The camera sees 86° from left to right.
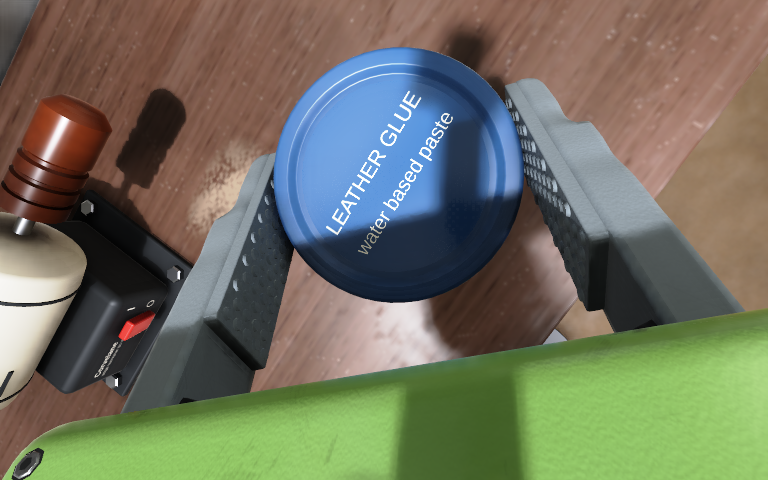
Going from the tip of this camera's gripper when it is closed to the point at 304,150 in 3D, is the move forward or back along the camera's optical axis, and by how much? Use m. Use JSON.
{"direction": "back", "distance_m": 0.020}

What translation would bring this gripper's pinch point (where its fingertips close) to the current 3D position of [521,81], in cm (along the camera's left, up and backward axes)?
(-3.7, 1.2, 2.2)

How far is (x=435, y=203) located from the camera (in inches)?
4.54

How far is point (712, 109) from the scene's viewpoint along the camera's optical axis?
233 millimetres

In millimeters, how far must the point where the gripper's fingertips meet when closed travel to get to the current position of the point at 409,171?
30

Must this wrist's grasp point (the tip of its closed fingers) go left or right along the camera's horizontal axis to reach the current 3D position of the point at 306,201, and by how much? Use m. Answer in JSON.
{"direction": "left", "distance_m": 0.027}

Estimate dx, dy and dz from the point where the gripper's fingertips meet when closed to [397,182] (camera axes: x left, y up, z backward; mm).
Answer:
(0, -18, 25)

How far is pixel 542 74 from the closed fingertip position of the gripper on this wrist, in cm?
15.7

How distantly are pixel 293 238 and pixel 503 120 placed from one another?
0.068 m

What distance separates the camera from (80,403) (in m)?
0.331

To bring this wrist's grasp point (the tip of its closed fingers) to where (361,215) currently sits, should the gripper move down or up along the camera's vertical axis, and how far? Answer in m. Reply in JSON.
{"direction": "down", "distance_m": 0.027}

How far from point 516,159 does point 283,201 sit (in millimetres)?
67

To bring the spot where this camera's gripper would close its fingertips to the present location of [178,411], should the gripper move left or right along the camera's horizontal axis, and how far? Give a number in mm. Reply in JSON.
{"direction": "left", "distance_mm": 32}

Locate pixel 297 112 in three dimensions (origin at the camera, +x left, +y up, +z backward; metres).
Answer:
(0.025, 0.037, -0.120)

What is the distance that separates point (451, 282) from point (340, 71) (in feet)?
0.222

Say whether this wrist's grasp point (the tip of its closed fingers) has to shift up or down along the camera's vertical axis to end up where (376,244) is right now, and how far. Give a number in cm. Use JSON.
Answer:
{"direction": "down", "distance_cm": 3.6}

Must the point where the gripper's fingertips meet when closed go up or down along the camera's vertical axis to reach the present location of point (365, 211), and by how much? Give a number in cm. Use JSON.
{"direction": "down", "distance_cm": 2.6}

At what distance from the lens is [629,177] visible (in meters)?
0.079

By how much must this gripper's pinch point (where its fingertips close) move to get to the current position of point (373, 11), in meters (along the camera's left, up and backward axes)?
(0.010, 0.115, -0.125)

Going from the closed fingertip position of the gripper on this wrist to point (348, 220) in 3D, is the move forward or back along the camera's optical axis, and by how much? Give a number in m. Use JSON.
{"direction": "back", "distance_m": 0.022}
